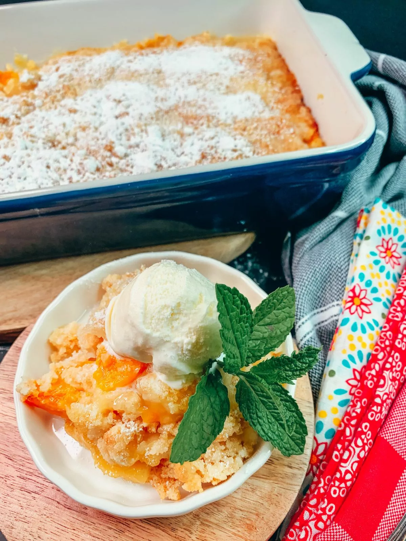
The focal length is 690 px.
Depth to the white scalloped plate, please. (Unit: cm)

38.0 centimetres.

How broad is the white scalloped plate, in cm?

15.2 centimetres.

In the real world, how long is the sprig of fresh mint at column 250, row 382, in cm?

9.6 centimetres.

Give me the width of the scoop of vanilla ice cream, please. (Unit: cm)

5.6 centimetres.

